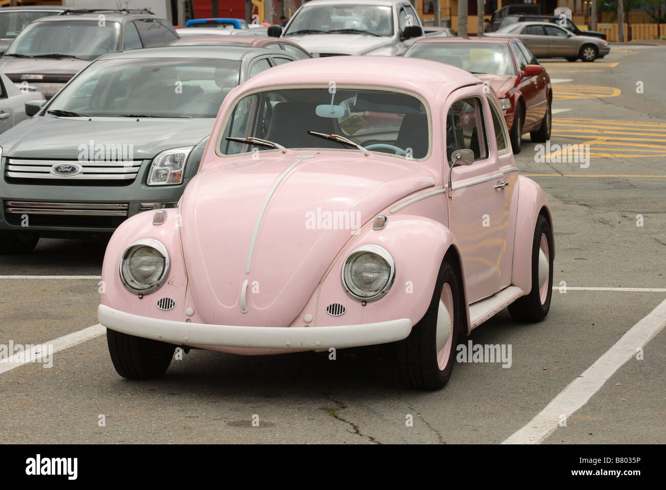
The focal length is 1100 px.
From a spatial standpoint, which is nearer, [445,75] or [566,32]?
[445,75]

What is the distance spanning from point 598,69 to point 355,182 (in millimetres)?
34289

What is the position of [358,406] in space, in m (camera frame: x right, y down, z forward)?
(0.12, 0.78, 5.33)

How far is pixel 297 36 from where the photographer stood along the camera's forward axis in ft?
64.8

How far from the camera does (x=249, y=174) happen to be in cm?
590

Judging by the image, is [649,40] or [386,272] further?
[649,40]

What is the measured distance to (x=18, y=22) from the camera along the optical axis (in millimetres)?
21938

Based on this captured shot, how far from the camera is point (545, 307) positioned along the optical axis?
749 centimetres

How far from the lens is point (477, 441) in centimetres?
477

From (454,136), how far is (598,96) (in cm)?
2223

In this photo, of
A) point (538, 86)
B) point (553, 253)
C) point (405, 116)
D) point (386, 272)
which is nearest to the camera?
point (386, 272)

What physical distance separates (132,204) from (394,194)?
3551mm

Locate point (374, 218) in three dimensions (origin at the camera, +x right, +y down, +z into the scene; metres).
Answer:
(0.21, -0.13, 5.45)

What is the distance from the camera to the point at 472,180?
21.3 ft

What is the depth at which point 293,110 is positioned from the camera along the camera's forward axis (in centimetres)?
650

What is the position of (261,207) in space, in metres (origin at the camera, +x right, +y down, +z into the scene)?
(-0.35, -0.19, 5.45)

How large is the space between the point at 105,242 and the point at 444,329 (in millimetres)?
5618

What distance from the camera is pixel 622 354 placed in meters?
6.38

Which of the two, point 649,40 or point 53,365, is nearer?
point 53,365

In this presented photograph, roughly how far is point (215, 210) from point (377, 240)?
33.7 inches

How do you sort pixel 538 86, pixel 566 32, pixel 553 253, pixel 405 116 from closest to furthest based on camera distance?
pixel 405 116 < pixel 553 253 < pixel 538 86 < pixel 566 32

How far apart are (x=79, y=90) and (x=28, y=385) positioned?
519 centimetres

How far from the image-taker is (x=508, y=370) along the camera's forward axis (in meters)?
6.08
